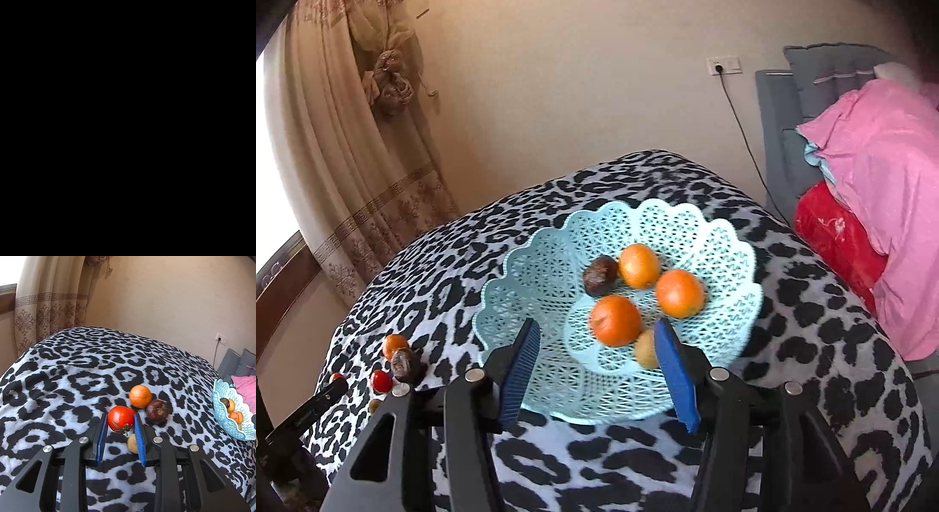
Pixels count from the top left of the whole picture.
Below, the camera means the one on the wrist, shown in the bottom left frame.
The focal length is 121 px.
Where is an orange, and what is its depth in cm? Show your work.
Location: (140, 396)
Edges: (131, 404), (148, 388)
Span in pixels = sqrt((148 - 131)^2 + (404 - 388)^2) = 23 px
Actual span ≈ 4.0 cm
Depth = focal length * actual span / span in pixels = 121 * 4.0 / 23 = 21.0 cm
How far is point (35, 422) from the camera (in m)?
0.140
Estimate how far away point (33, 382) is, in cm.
18.5
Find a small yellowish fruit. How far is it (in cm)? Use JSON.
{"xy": [133, 443], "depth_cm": 14.2}
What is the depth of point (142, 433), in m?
0.086
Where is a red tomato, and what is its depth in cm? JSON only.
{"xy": [121, 420], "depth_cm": 10.9}
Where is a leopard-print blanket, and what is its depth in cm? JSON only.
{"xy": [43, 384], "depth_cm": 19.2}
